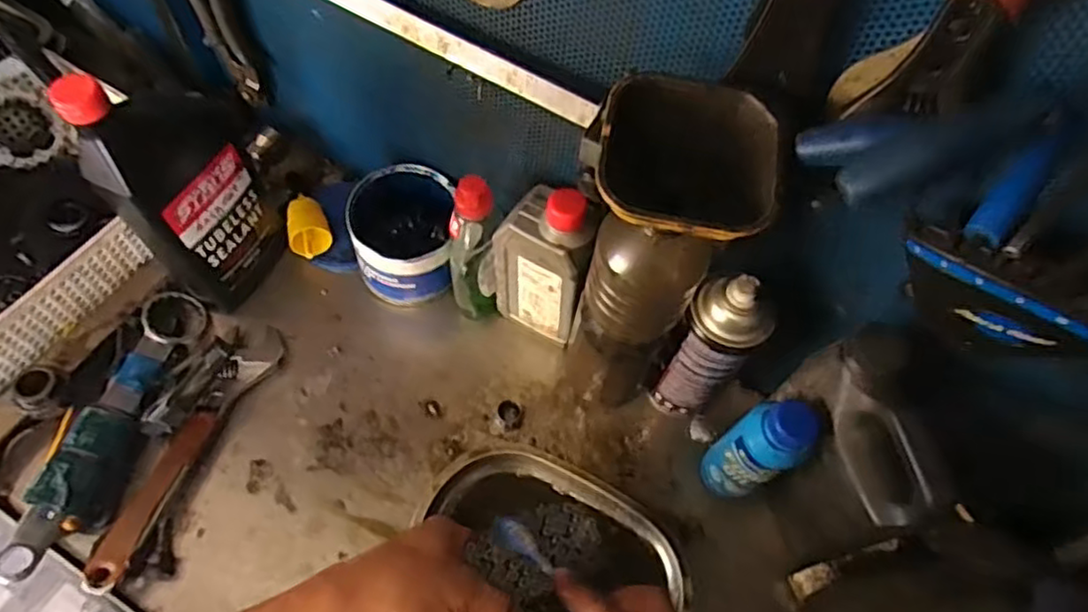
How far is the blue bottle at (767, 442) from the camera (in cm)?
51.0
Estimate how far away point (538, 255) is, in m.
0.551
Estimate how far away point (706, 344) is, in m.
0.505
